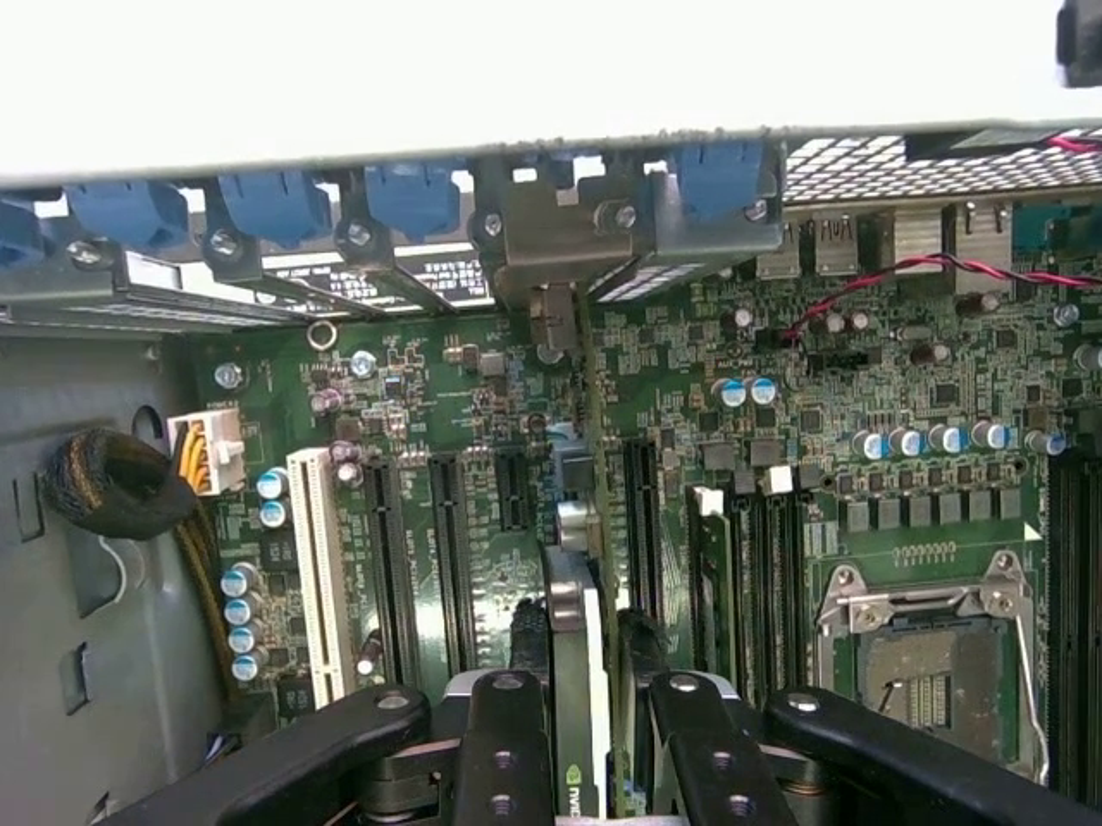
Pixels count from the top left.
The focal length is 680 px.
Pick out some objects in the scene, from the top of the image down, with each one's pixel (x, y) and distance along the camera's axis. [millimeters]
blue plastic clip: [715, 179], 93 mm
blue plastic clip: [420, 200], 92 mm
blue plastic clip: [283, 209], 91 mm
blue plastic clip: [143, 215], 91 mm
blue plastic clip: [1032, 224], 211 mm
white power connector: [221, 429], 197 mm
black cable bundle: [109, 484], 154 mm
green motherboard: [860, 505], 218 mm
metal CPU socket: [954, 663], 230 mm

